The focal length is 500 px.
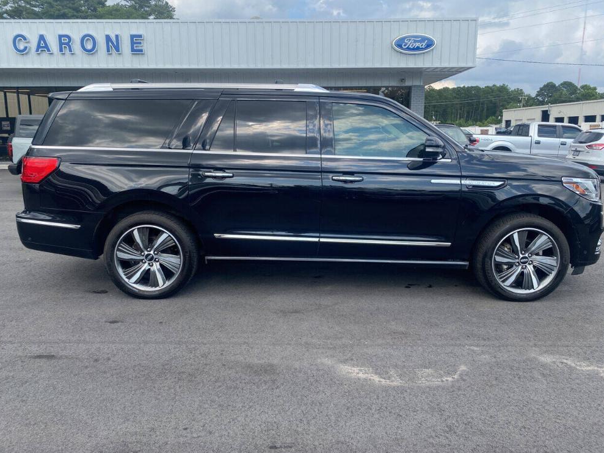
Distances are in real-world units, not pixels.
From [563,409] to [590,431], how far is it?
0.74ft

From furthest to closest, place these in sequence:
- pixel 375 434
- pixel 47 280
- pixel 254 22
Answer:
pixel 254 22, pixel 47 280, pixel 375 434

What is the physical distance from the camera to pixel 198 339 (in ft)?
13.4

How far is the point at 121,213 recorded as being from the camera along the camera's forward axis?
4950 mm

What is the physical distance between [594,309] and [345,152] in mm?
2786

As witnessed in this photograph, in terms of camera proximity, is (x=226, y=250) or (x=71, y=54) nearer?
(x=226, y=250)

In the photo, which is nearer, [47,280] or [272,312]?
[272,312]

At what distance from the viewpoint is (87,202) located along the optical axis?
4.80m

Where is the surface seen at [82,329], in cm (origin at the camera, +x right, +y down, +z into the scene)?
(-185, 87, 424)

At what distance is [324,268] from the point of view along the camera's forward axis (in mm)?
6071

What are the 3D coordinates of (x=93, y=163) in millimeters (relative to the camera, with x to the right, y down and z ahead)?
(-1981, -601, 4771)

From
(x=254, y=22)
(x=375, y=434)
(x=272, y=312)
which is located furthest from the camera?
(x=254, y=22)

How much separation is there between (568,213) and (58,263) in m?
5.75

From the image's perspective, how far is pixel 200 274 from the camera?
581cm

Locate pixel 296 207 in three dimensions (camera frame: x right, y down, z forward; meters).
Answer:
(-0.05, -0.18, 4.77)

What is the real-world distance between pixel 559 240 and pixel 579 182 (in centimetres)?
59

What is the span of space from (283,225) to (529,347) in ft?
7.71

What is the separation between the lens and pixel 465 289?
5.33 meters

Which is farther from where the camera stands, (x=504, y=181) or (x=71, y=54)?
(x=71, y=54)

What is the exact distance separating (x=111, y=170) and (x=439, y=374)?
11.2 feet

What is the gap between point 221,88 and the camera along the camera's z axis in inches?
195

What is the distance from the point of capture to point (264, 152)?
4775mm

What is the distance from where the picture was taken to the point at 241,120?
4.84 metres
